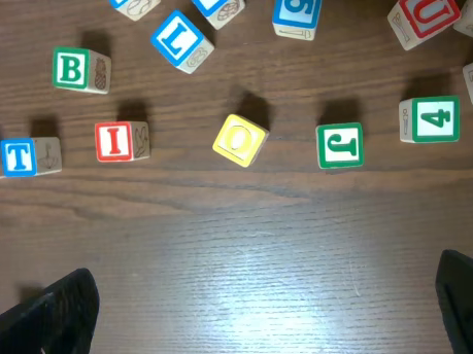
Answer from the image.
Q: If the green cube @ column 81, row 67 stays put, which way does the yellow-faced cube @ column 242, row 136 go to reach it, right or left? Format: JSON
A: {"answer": "left"}
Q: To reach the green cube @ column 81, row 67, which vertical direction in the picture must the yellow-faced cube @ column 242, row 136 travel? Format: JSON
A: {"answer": "up"}
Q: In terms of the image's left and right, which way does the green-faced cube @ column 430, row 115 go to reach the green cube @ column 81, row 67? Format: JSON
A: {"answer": "left"}
